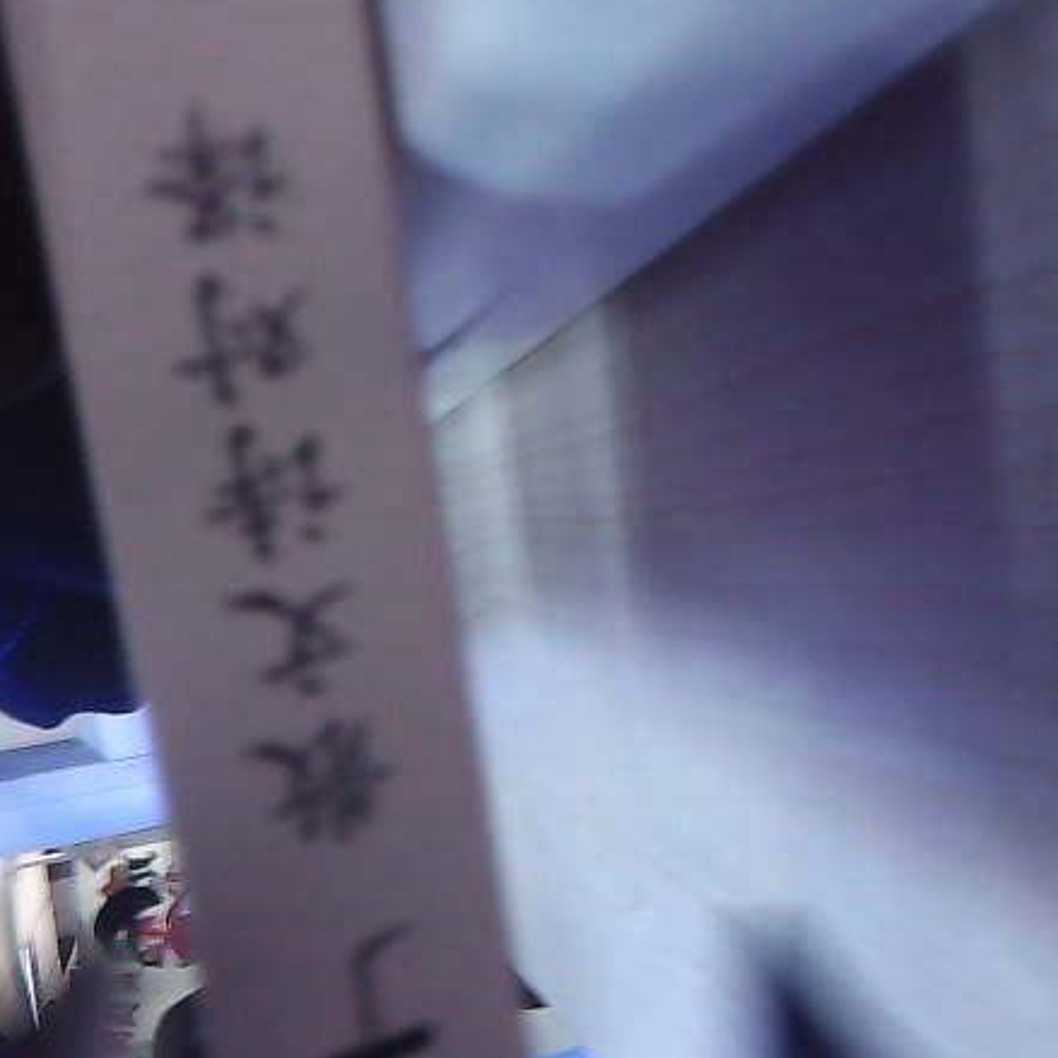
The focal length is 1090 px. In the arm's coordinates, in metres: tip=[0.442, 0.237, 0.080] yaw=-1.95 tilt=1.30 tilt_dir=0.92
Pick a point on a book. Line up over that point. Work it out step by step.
Book: pixel (251, 410)
Going straight down, the gripper lands at: (997, 839)
Offset right in the picture ≈ 0.027 m (measured parallel to the ground, though from here the point appears left of the landing spot)
Offset up in the picture ≈ 0.052 m
Picture right, in the arm's axes = (cos(yaw), sin(yaw)) = (cos(-1.95), sin(-1.95)) = (-0.370, -0.929)
Picture up, in the arm's axes = (-sin(yaw), cos(yaw)) = (0.929, -0.370)
Move = offset right · picture right + offset up · picture up = 0.027 · (-0.370, -0.929) + 0.052 · (0.929, -0.370) = (0.038, -0.044) m
New position = tip + move = (0.442, 0.237) + (0.038, -0.044) = (0.480, 0.193) m
Distance to move = √(0.038² + (-0.044)²) = 0.058 m
Already lined up (within 0.02 m)? 0.058 ≥ 0.02, so no
